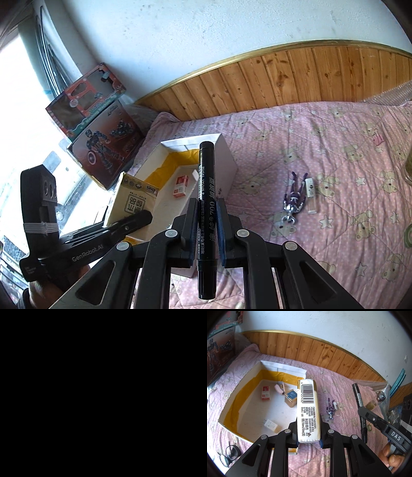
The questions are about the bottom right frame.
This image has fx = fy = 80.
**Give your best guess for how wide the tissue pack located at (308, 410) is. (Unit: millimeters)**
approx. 23 mm

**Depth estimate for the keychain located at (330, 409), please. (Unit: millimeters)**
approx. 367 mm

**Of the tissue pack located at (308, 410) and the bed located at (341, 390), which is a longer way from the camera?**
the bed

